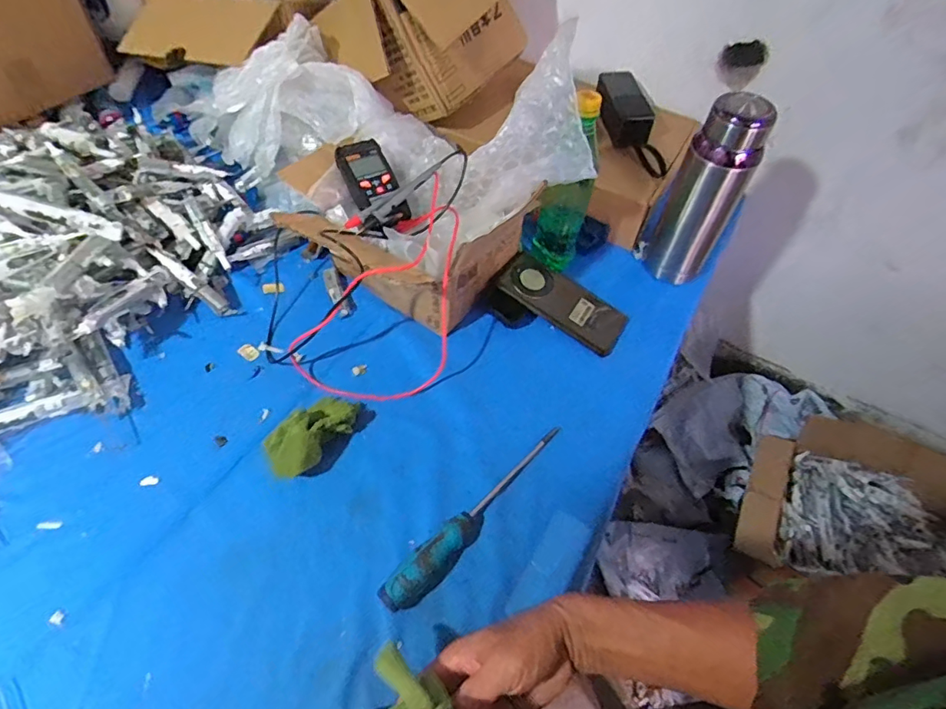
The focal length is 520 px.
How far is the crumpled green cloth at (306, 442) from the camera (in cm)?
54.3
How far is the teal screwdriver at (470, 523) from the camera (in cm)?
51.0
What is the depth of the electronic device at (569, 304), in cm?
67.0
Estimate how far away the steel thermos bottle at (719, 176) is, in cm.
64.8
